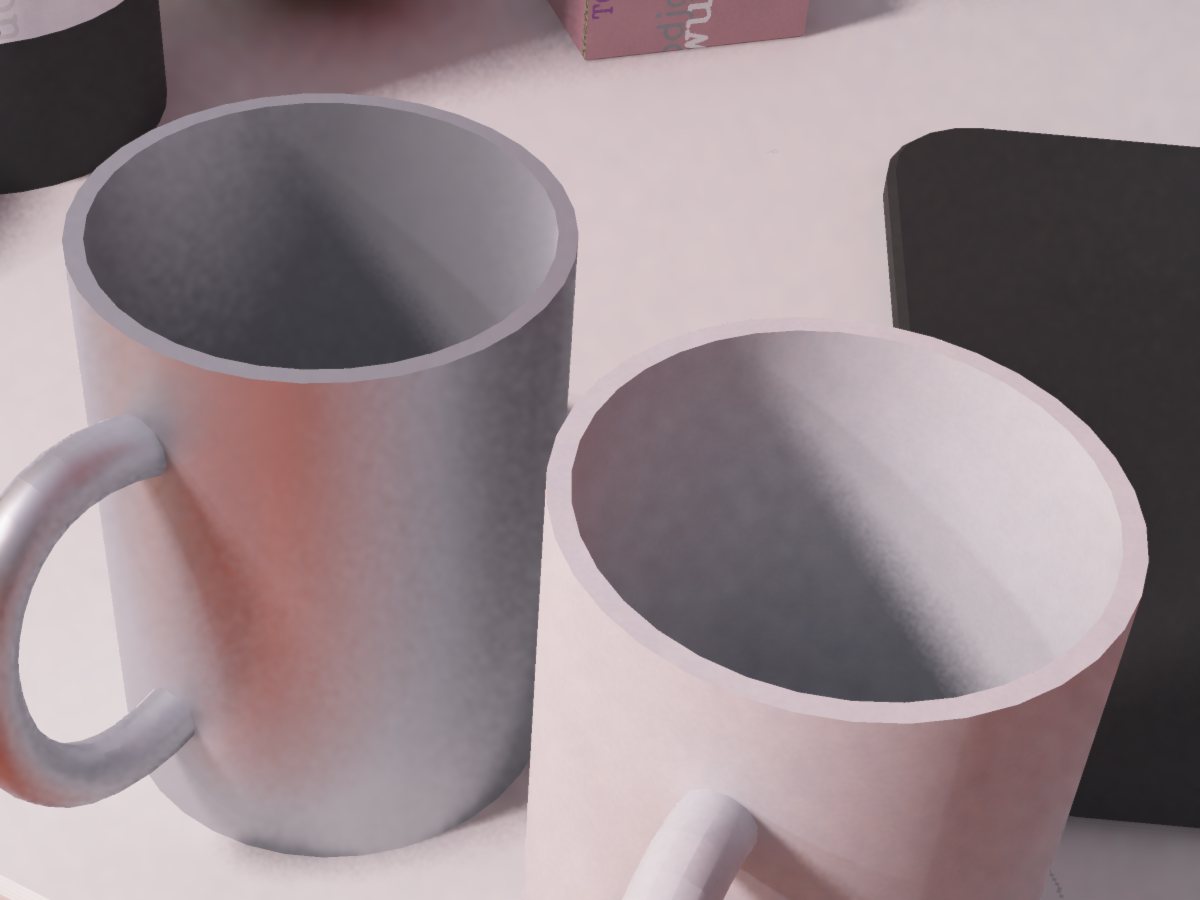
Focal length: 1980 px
Q1. 7.6 in: is the mug at pixel column 308, row 498 farther than that from the camera? (Y/N)
A1. Y

Q2. For my depth test, please say which of pixel column 1052, row 149 and pixel column 713, row 362 is the farther object.
A2. pixel column 1052, row 149

Q3. Identify whichever of pixel column 974, row 340 and pixel column 1039, row 392 lies farther from the camera.
A3. pixel column 974, row 340

Q4. What depth does the camera see pixel column 866, row 378 at? Report lengths in inches. Number only.
A4. 10.6

Q5. What's the z-distance of pixel column 1026, row 652 from the camera? Report lengths in inches. Number only.
A5. 10.7

Q6. What's the depth of pixel column 845, row 830 in this frame? Report lengths in inches. Number only.
A6. 8.8

